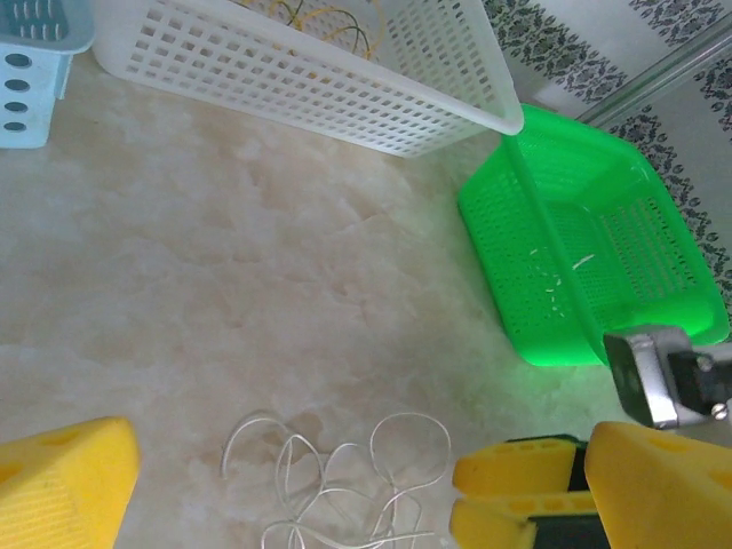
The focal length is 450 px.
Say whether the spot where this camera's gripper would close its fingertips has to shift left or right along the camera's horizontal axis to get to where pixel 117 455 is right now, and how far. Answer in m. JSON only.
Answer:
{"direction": "left", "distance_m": 0.048}

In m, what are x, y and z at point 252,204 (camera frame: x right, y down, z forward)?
(-0.074, -0.052, 0.313)

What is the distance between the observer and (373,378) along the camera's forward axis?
1.039ft

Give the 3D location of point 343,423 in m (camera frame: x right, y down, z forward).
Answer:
(-0.009, 0.093, 0.289)

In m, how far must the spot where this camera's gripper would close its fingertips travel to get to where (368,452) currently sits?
0.212

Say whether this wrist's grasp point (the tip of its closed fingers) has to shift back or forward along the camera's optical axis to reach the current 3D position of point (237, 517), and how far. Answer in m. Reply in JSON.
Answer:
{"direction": "forward", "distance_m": 0.137}

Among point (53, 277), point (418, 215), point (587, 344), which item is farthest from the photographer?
point (418, 215)

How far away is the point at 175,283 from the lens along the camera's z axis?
26.0 cm

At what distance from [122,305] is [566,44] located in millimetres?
680

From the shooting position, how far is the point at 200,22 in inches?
9.07

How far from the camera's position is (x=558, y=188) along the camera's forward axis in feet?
1.906

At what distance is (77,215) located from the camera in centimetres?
24.1

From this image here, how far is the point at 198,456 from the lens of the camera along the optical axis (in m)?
0.231

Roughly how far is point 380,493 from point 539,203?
0.805ft

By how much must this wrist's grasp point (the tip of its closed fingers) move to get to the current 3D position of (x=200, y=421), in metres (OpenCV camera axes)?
(-0.085, 0.042, 0.144)

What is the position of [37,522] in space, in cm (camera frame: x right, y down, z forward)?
(-4.8, 3.7, 6.7)

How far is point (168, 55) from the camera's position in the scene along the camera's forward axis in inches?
10.24

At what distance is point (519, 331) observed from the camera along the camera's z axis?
40.6cm

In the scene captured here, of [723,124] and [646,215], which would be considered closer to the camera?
[646,215]

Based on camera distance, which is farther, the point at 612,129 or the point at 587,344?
the point at 612,129

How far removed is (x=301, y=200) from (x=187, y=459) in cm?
19.4

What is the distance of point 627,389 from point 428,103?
21.3 centimetres

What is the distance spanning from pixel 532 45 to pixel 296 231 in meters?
0.513

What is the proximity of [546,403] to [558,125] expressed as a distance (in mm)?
276

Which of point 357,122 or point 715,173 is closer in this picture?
point 357,122

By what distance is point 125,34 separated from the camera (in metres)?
0.241

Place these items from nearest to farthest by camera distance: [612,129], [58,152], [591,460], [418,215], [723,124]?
[591,460]
[58,152]
[418,215]
[723,124]
[612,129]
